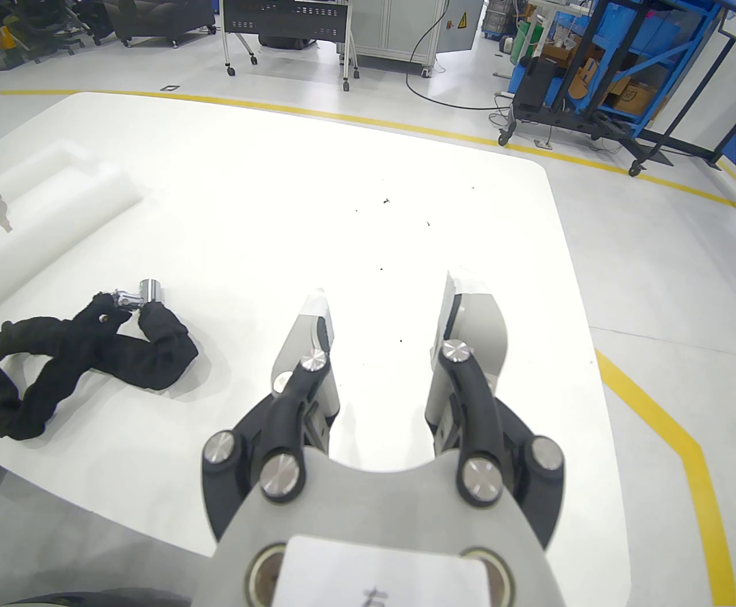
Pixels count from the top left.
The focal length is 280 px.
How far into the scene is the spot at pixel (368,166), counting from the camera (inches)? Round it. Approximately 17 inches.
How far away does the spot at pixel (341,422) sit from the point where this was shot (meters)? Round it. Approximately 0.23 meters.
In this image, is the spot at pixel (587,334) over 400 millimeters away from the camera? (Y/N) N.
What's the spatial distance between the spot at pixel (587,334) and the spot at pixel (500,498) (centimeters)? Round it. ~31 centimeters
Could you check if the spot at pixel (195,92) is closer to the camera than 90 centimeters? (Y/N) N.
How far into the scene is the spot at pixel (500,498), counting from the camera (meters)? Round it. Looks like 0.05 meters.
